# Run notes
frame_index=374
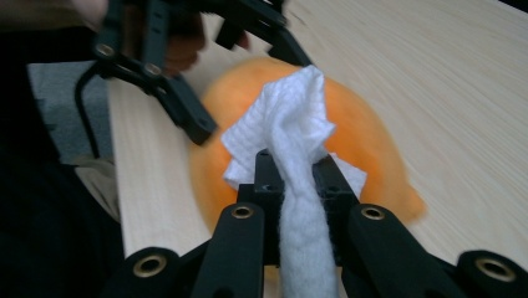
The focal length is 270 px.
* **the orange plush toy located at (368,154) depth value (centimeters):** 11.2
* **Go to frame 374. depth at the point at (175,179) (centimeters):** 21.5
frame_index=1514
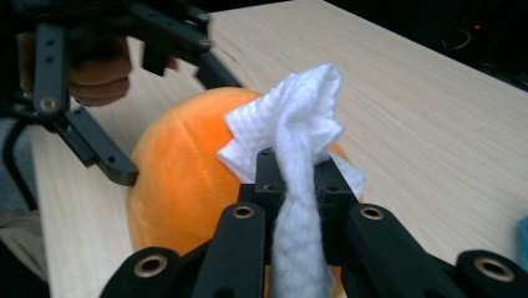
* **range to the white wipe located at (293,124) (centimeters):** 9.5
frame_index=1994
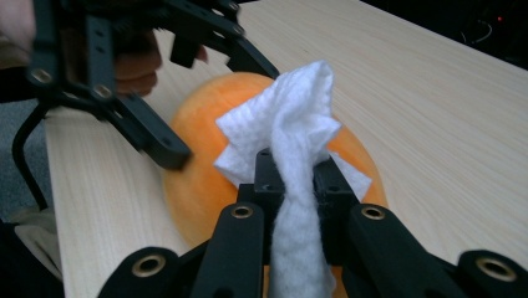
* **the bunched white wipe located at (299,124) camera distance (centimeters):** 9.1
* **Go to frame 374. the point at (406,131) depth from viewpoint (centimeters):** 25.0
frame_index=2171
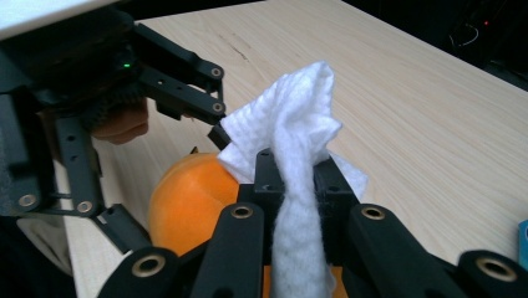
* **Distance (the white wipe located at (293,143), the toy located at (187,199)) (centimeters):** 4.9
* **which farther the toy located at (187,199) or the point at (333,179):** toy located at (187,199)
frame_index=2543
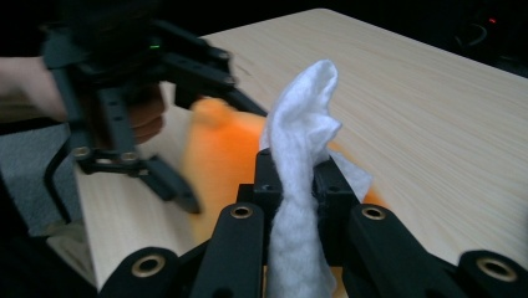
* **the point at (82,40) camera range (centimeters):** 15.3
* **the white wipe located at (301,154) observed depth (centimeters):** 8.6
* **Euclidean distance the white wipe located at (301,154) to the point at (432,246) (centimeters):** 19.7
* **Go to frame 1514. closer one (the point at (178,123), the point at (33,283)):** point at (178,123)
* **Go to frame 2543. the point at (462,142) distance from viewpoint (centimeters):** 30.7
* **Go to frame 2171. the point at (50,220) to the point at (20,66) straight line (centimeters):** 26.7
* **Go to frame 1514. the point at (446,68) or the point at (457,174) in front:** point at (457,174)
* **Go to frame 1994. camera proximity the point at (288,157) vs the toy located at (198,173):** point at (288,157)
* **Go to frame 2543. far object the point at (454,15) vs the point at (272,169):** point at (454,15)
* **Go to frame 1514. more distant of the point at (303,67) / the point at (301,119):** point at (303,67)
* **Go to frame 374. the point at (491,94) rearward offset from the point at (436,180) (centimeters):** 6.9
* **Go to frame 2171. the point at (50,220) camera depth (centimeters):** 30.3
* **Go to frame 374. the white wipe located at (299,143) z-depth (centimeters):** 9.0
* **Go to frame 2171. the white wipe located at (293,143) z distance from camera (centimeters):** 8.8
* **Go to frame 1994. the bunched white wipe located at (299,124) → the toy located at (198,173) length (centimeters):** 4.7
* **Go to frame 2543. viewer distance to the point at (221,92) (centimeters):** 18.3
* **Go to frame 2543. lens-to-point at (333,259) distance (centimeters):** 7.8
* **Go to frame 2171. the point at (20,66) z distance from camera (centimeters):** 10.9
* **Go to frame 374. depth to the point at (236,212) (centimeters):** 7.0
